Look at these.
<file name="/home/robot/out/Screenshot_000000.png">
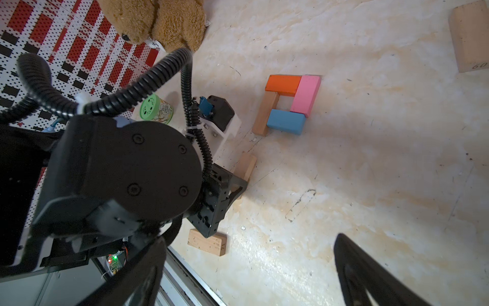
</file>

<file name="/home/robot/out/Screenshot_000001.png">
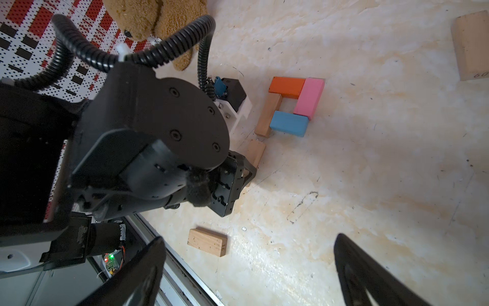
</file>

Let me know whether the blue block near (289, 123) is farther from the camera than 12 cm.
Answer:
Yes
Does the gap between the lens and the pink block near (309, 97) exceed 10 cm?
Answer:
Yes
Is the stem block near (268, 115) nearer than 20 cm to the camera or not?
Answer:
No
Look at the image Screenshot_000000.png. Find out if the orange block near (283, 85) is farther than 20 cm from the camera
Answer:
Yes
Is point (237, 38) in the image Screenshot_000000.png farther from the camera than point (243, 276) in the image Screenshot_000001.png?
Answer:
Yes
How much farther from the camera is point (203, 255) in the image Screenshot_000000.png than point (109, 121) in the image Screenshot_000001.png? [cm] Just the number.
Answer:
23.5
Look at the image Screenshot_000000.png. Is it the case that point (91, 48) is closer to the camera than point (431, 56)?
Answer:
No
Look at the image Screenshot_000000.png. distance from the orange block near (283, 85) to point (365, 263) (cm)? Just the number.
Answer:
26.9
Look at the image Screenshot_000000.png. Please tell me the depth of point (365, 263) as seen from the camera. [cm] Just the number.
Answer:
7.0
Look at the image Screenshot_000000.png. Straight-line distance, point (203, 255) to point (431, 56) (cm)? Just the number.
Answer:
42.9
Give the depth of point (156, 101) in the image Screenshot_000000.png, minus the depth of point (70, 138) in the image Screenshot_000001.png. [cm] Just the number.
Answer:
30.1
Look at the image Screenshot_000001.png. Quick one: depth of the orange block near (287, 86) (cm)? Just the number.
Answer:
29.6
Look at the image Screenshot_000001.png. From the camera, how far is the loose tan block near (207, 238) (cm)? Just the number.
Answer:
29.3
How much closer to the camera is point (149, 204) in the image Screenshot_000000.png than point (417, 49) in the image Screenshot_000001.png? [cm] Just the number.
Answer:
14.3
